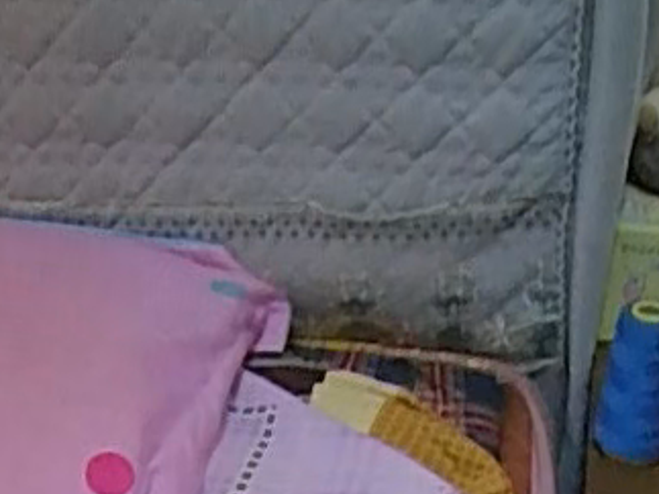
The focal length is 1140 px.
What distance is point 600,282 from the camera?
84.9 cm

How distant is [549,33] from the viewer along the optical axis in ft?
2.66

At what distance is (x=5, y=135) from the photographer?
35.06 inches

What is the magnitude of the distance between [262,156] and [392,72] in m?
0.12

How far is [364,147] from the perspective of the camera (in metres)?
0.84

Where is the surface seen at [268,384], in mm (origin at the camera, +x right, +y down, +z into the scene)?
(-43, 98, 826)

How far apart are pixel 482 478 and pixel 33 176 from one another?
414 millimetres

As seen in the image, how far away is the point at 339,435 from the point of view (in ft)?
2.54

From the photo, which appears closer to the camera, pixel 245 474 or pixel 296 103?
pixel 245 474

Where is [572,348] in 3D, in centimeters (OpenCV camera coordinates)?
(19.1, 8.0, 88.9)

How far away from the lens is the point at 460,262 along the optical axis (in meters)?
0.87

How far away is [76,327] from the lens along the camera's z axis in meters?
0.83

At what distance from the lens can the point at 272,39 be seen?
844mm

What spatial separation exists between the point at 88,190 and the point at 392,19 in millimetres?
273

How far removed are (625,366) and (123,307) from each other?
1.185 ft

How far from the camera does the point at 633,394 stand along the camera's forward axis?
71.9 centimetres

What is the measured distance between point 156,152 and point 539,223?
0.951 ft

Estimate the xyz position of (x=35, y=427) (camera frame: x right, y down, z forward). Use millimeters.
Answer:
(-183, 113, 739)

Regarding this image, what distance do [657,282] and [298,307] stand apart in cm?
27.8

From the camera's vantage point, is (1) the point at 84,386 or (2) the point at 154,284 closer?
(1) the point at 84,386
